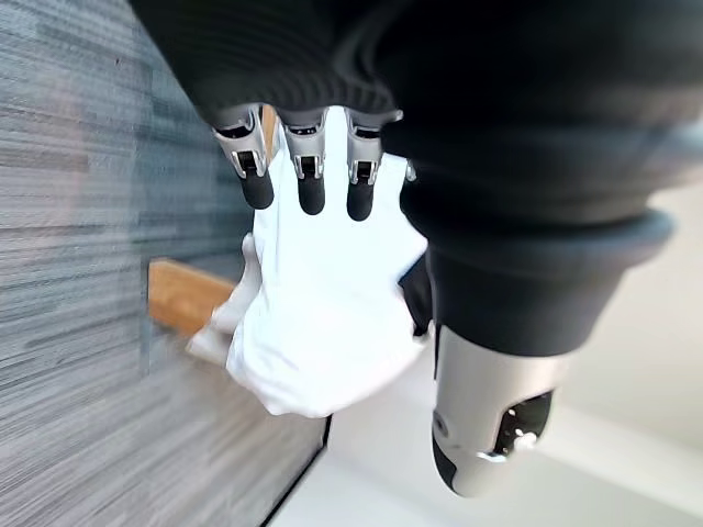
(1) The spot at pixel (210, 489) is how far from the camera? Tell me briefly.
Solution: The estimated depth of the spot at pixel (210, 489) from the camera is 109.5 cm.
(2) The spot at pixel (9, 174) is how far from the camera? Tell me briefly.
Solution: The estimated depth of the spot at pixel (9, 174) from the camera is 48.1 cm.
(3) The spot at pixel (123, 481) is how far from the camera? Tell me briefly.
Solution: The estimated depth of the spot at pixel (123, 481) from the camera is 79.9 cm.
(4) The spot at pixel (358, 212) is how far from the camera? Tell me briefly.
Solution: The estimated depth of the spot at pixel (358, 212) from the camera is 17.4 cm.
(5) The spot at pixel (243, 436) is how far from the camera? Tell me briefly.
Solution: The estimated depth of the spot at pixel (243, 436) from the camera is 116.9 cm.
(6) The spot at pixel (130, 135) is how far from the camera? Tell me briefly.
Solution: The estimated depth of the spot at pixel (130, 135) from the camera is 60.4 cm.
